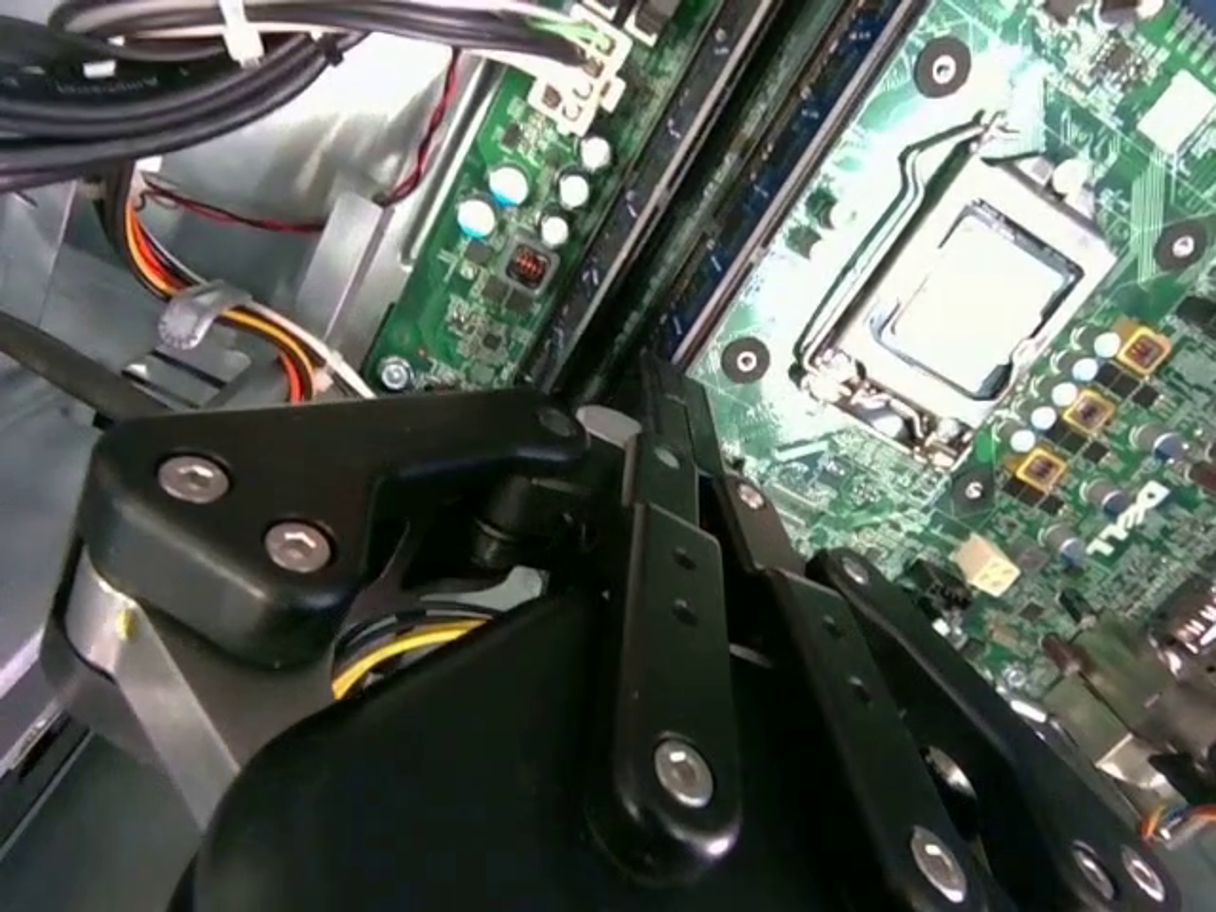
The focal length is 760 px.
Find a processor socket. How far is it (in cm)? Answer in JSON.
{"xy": [960, 304], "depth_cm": 17.6}
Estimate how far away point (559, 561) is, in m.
0.116
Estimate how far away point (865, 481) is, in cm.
20.2
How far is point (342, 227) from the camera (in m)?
0.173
